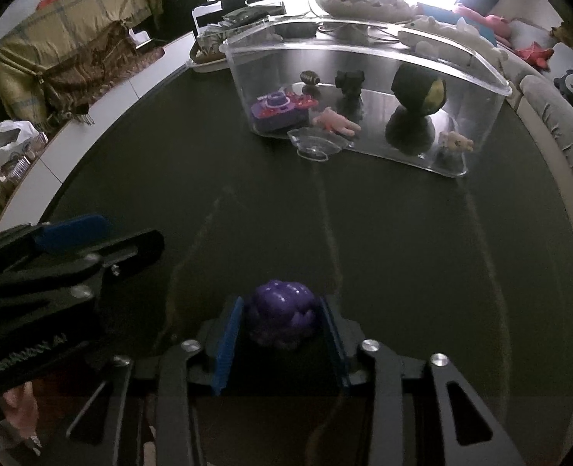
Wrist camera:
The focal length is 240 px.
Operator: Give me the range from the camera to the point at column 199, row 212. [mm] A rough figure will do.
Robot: The depth is 181 millimeters.
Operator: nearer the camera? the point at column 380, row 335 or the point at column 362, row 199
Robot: The nearer one is the point at column 380, row 335.
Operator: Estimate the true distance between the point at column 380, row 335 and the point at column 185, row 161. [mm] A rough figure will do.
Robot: Roughly 229 millimeters in a straight line.
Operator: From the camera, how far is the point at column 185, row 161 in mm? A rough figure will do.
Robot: The point at column 185, row 161 sits about 221 millimeters away.
